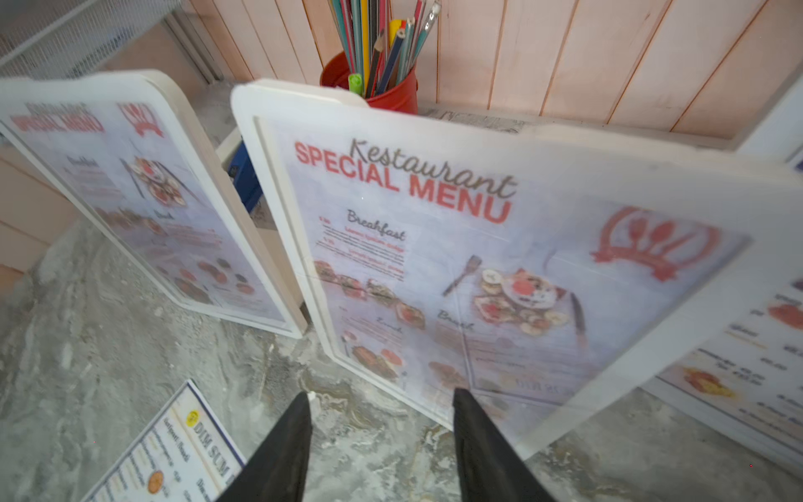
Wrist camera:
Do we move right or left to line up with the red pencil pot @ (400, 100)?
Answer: right
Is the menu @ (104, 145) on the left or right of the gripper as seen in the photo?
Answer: left
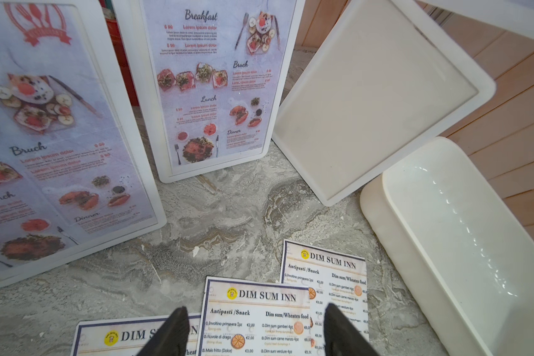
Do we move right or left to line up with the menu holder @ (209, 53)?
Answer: left
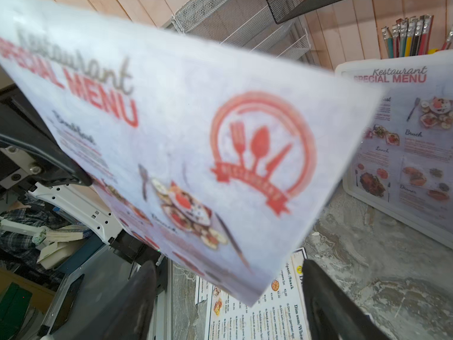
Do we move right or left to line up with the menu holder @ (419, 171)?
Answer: right
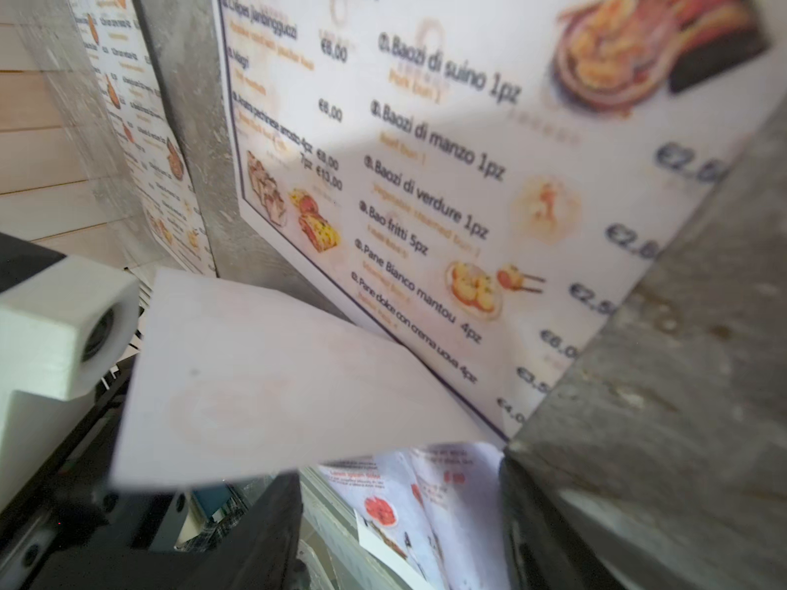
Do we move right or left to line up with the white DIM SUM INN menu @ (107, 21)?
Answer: left
